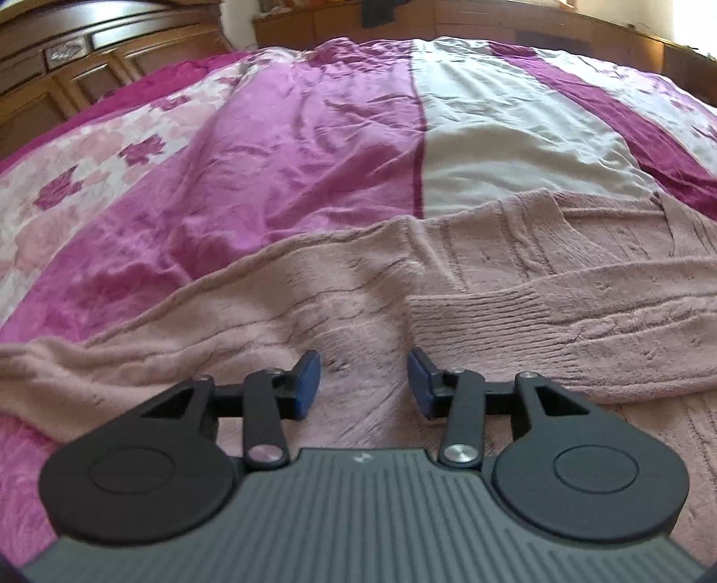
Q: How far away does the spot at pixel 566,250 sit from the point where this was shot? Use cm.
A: 21.2 cm
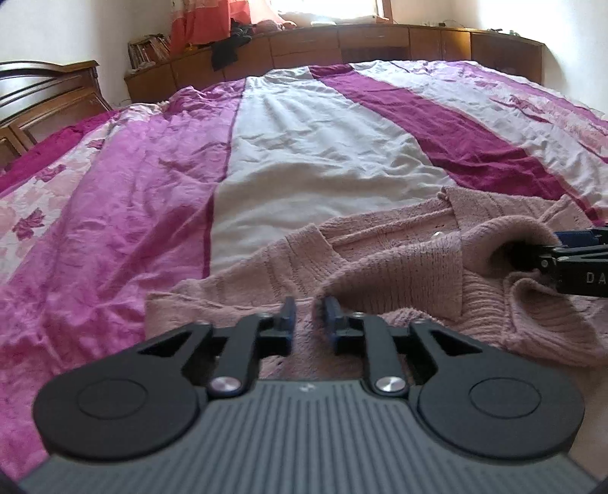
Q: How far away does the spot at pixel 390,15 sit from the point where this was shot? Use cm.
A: 199.8 cm
